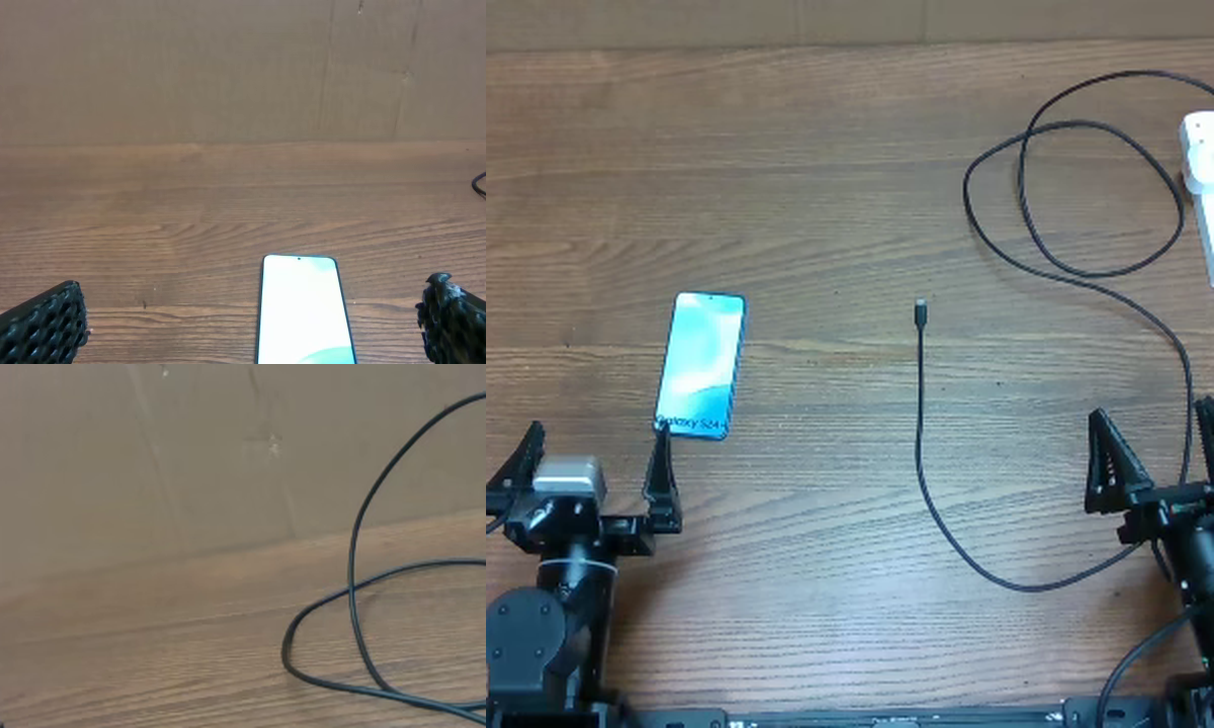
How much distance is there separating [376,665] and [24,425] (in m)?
0.535

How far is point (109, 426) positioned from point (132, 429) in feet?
0.098

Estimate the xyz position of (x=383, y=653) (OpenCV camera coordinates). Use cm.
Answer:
(10.8, 8.3, 40.7)

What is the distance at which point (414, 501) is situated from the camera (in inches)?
23.59

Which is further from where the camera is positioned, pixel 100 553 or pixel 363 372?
pixel 100 553

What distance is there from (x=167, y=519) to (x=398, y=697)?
1.379ft

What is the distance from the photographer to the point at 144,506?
702 millimetres

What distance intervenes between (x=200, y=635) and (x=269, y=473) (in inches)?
8.59

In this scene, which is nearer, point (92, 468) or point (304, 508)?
point (304, 508)

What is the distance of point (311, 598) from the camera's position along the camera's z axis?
1.691 feet

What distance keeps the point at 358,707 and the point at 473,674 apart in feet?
0.269

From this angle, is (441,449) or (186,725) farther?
(441,449)

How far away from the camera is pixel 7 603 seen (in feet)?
2.456

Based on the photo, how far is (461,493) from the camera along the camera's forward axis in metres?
0.580

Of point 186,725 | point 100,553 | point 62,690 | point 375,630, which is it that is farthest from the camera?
point 100,553

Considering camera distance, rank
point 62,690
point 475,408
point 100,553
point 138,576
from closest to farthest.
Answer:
1. point 62,690
2. point 475,408
3. point 138,576
4. point 100,553

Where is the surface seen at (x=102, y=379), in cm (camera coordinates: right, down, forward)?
(-16.0, -19.2, 64.7)

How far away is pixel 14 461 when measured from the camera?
0.728 meters

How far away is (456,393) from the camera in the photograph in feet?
1.774

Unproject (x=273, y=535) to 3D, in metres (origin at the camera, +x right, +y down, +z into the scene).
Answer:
(0.039, -0.013, 0.666)

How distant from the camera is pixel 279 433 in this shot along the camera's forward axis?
612 millimetres

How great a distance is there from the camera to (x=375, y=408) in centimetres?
57.1

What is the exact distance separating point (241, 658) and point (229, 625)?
6.1 cm
